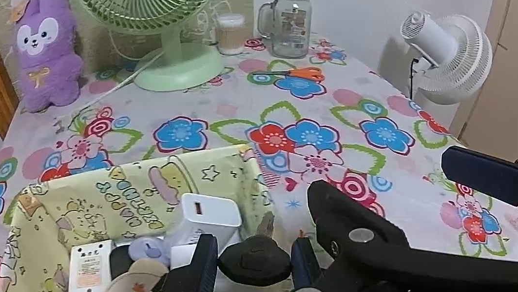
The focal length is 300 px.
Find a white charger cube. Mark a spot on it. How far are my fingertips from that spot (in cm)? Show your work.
Where the fingertips would meet: at (250, 244), depth ≈ 13.1 cm
White charger cube: at (200, 213), depth ≈ 21.7 cm
Ahead = object depth − fingertip depth = 21.7 − 13.1 = 8.6 cm
Right of the fingertips ≈ -3.7 cm
Down from the fingertips ≈ 0.0 cm
Straight-line distance = √(ahead² + right² + down²) = √(8.6² + (-3.7)² + 0.0²) = 9.4 cm
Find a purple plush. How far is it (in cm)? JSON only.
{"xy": [48, 63], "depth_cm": 41.2}
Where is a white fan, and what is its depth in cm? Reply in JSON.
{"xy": [455, 50], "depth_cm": 64.7}
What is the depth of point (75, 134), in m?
0.403
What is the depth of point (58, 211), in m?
0.217
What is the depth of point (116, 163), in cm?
35.6
